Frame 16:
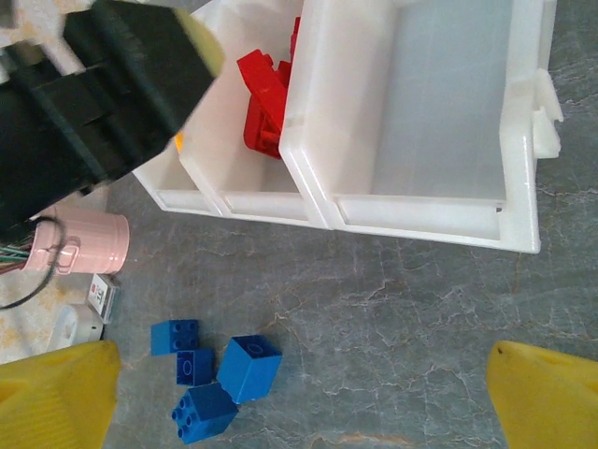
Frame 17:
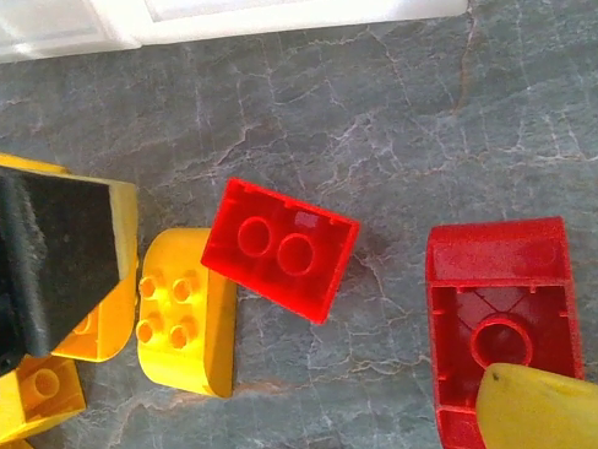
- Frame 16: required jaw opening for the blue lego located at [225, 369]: 4.5 cm.
